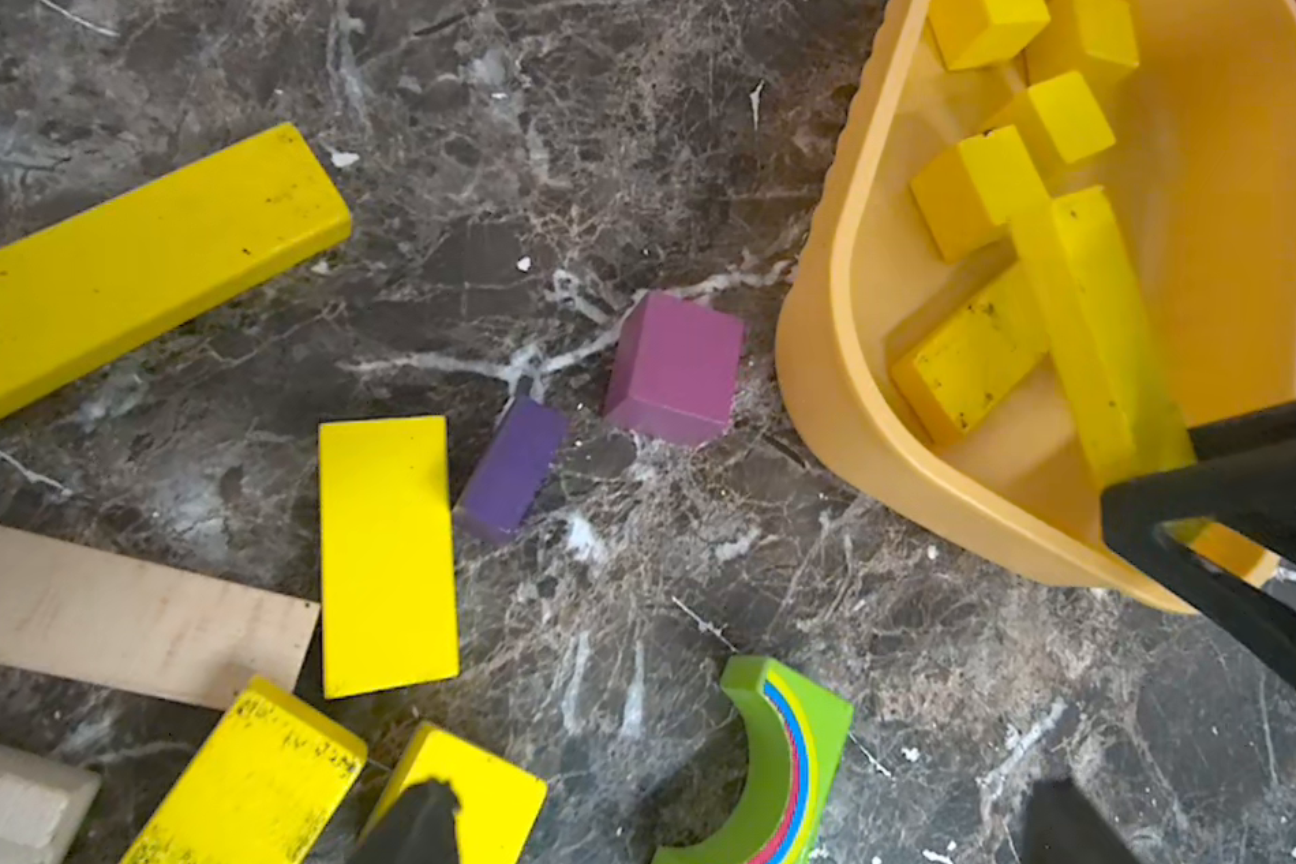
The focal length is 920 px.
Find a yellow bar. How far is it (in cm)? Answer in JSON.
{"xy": [53, 305], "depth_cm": 21.0}
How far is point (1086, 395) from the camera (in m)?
0.236
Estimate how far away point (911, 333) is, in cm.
31.4
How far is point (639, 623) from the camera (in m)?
0.256
